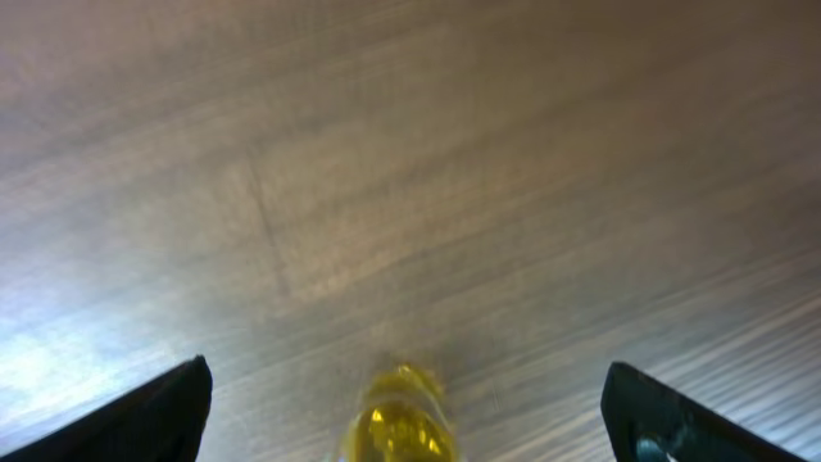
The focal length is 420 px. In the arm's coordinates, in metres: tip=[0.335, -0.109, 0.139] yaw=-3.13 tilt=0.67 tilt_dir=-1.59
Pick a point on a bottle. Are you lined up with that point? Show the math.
Bottle: pixel (400, 427)
Spot straight below the gripper: (401, 353)
Gap right in the image: about 0.000 m
Gap up in the image: about -0.039 m
Image right, in the arm's axes = (cos(yaw), sin(yaw)) = (cos(-3.13), sin(-3.13)) = (-1.000, -0.012)
Image up, in the arm's axes = (-sin(yaw), cos(yaw)) = (0.012, -1.000)
Move = gap right * image right + gap up * image up = 0.000 * (-1.000, -0.012) + (-0.039) * (0.012, -1.000) = (0.000, 0.039) m
Goal = tip + move = (0.335, -0.109) + (0.000, 0.039) = (0.335, -0.070) m
Distance to move = sqrt(0.000^2 + 0.039^2) = 0.039 m
Lined up (within 0.02 m)? 0.039 >= 0.02, so no
